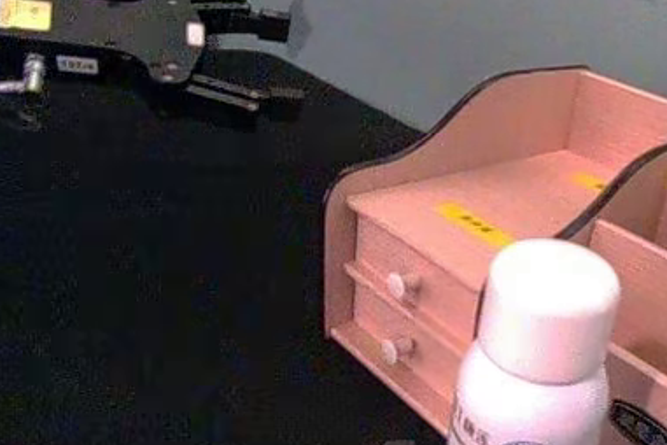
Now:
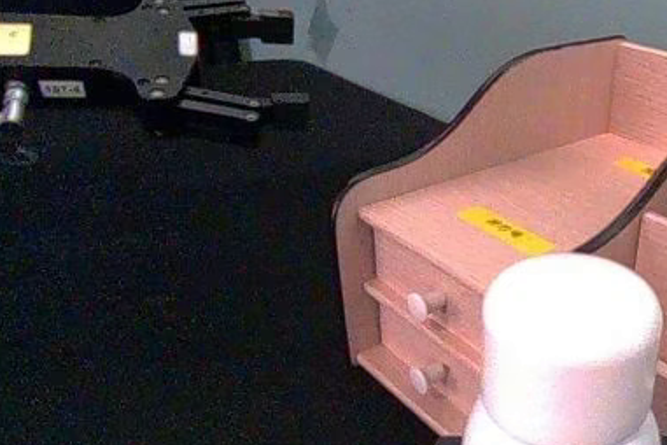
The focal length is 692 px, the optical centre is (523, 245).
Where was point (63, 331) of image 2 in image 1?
[51, 290]
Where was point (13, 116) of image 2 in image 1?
[33, 86]
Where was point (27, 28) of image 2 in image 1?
[47, 6]
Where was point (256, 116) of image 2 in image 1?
[256, 106]
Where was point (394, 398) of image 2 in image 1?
[364, 368]
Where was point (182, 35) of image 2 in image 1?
[190, 26]
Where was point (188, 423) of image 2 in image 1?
[175, 377]
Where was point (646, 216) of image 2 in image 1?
[598, 222]
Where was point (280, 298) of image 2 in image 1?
[257, 275]
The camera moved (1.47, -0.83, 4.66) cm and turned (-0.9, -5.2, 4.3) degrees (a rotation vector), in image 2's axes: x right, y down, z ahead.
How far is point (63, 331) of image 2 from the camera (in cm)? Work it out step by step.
Match in image 1: (51, 290)
Lens distortion: small
Without the rotation = (51, 290) rotated by (0.9, 5.2, -4.3) degrees = (142, 308)
Parallax in x = 142 - 63 = 79 px
Pixels from centre = 142 - 523 = -381 px
Depth = (focal length * move right - pixels from centre * move ahead) / parallax = (692 * 1.47 - (-381) * 4.66) / 79 = (1017.24 - (-1775.46)) / 79 = 2792.7 / 79 = 35.4 cm
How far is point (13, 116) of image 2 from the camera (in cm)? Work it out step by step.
Match in image 1: (33, 86)
Lens distortion: too large to triangulate
Estimated depth ~ 30.0 cm
